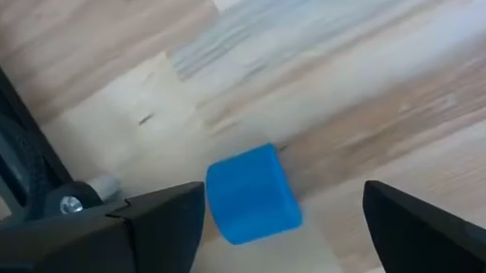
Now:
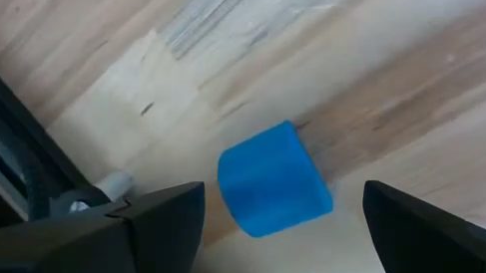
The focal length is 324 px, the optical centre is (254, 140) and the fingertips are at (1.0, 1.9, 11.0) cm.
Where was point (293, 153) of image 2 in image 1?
[273, 172]
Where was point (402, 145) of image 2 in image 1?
[362, 174]
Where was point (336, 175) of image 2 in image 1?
[307, 195]
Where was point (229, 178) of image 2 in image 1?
[215, 189]
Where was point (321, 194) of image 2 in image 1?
[294, 210]
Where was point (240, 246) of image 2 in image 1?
[218, 253]
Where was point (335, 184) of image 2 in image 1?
[306, 203]
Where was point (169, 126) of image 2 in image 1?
[164, 136]
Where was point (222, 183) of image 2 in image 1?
[209, 193]
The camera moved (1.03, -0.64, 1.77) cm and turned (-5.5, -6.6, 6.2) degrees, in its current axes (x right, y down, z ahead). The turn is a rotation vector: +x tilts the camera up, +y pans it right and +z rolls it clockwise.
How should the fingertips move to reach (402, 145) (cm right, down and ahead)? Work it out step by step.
Same point in image 1: (362, 174)
Lens distortion: small
Corrected for the turn = (362, 174) rotated by (5.5, 6.6, -6.2) degrees = (406, 129)
Parallax in y = 129 − 145 = -16 px
Pixels from centre = 129 − 140 = -11 px
Depth = (focal length × move down − pixels from centre × move ahead) ÷ parallax = (324 × (-0.64) − (-11) × 1.77) ÷ (-16) = (-207.36 − (-19.47)) ÷ (-16) = -187.89 ÷ (-16) = 11.7 cm
Right of the camera = (x − centre x) × depth ÷ focal length = (402 − 254) × 11.7 ÷ 324 = 5.3 cm
Down from the camera = (y − centre y) × depth ÷ focal length = (145 − 140) × 11.7 ÷ 324 = 0.2 cm
Offset = (right, down, depth) − fingertips = (5.3, 0.2, 11.7) − (1.0, 1.9, 11.0) = (4.3, -1.7, 0.7) cm
Between the fingers? maybe
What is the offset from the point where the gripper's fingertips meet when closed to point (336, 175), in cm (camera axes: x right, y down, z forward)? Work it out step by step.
Same point in image 1: (307, 195)
Lens distortion: small
Corrected for the turn = (307, 195) rotated by (5.5, 6.6, -6.2) degrees = (349, 156)
Parallax in y = 156 − 175 = -19 px
Pixels from centre = 156 − 140 = 16 px
Depth = (focal length × move down − pixels from centre × move ahead) ÷ parallax = (324 × (-0.64) − 16 × 1.77) ÷ (-19) = (-207.36 − 28.32) ÷ (-19) = -235.68 ÷ (-19) = 12.4 cm
Right of the camera = (x − centre x) × depth ÷ focal length = (336 − 254) × 12.4 ÷ 324 = 3.1 cm
Down from the camera = (y − centre y) × depth ÷ focal length = (175 − 140) × 12.4 ÷ 324 = 1.3 cm
Offset = (right, down, depth) − fingertips = (3.1, 1.3, 12.4) − (1.0, 1.9, 11.0) = (2.1, -0.6, 1.4) cm
Between the fingers? no
